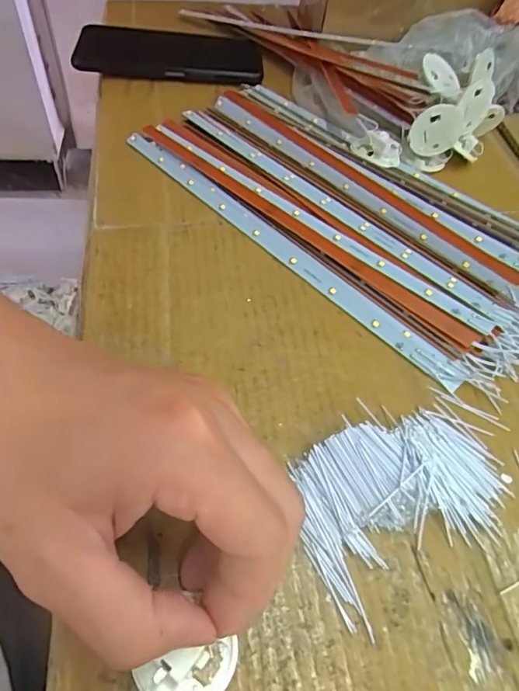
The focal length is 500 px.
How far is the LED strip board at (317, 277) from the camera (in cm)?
32.5
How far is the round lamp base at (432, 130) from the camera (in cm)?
36.8
